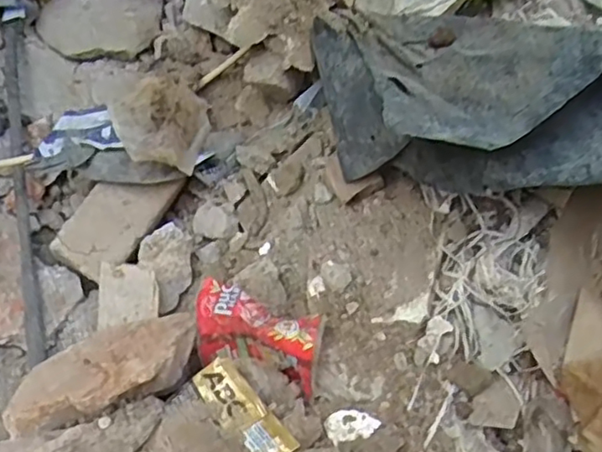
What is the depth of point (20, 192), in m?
0.61
